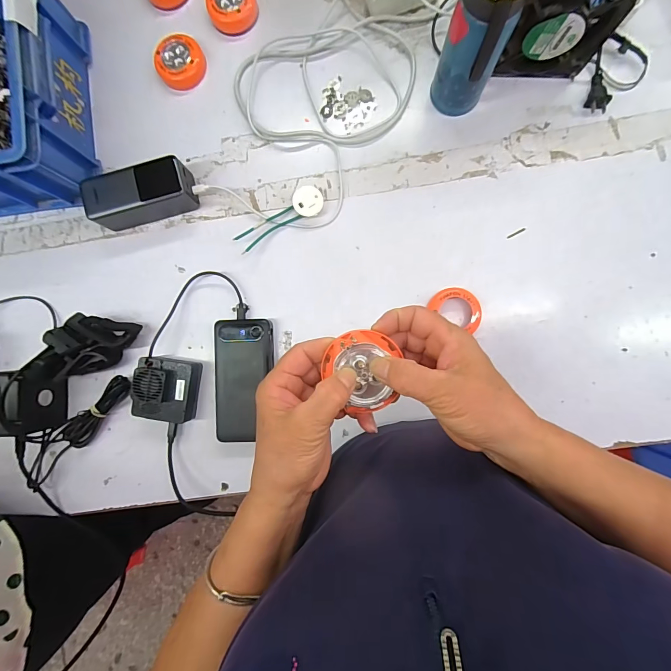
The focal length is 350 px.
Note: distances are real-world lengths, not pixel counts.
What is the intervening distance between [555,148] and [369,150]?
9.52 inches

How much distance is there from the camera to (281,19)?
0.492 meters

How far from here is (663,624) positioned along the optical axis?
150 mm

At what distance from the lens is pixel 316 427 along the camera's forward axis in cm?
23.6

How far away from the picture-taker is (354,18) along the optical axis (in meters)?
0.481

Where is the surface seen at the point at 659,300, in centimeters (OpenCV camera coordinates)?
(40.9, -4.4, 44.6)

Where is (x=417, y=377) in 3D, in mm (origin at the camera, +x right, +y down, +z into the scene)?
(54, 28, 234)

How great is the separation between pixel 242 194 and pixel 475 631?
19.70 inches

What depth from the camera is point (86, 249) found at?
0.501 metres

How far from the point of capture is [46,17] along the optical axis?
432mm

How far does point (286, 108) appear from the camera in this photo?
486mm

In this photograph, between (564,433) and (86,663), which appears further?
(86,663)

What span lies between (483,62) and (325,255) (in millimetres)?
268

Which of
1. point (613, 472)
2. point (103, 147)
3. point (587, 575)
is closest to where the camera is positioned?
point (587, 575)

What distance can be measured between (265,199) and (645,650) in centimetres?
51.6

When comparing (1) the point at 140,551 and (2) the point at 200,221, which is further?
(1) the point at 140,551

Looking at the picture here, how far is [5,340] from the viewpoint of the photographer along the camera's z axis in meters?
0.503

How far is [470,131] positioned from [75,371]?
610 mm

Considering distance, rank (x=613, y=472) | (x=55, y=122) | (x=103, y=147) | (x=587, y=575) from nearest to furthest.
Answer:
1. (x=587, y=575)
2. (x=613, y=472)
3. (x=55, y=122)
4. (x=103, y=147)

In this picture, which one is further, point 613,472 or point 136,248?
point 136,248

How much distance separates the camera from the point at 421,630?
18.2 centimetres

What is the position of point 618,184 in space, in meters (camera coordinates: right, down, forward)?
(0.359, -0.192, 0.449)

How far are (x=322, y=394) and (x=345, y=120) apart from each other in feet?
1.352
